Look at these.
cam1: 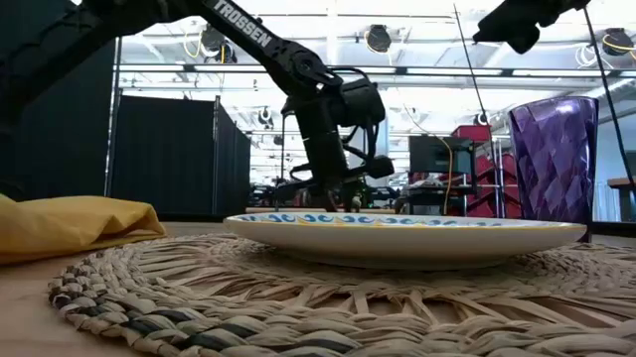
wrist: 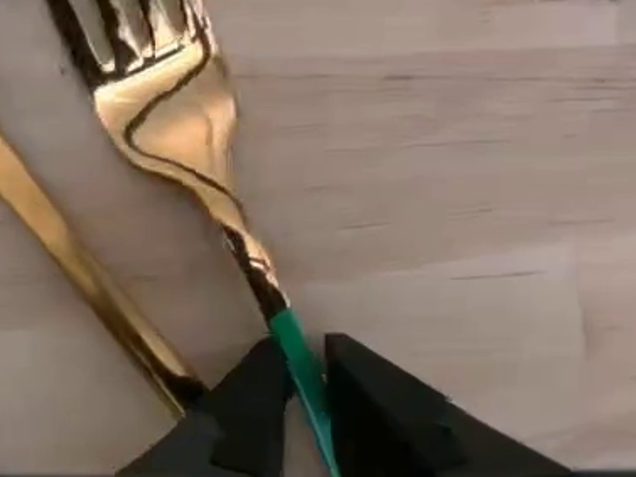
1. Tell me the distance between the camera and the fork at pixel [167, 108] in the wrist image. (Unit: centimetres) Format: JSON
{"result_cm": 8.5}
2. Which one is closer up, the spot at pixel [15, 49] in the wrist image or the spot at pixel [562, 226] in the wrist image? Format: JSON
{"result": "spot at pixel [15, 49] in the wrist image"}
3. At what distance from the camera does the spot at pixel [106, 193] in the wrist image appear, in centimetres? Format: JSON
{"result_cm": 8.5}
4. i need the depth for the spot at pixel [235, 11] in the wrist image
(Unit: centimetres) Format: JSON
{"result_cm": 8.9}
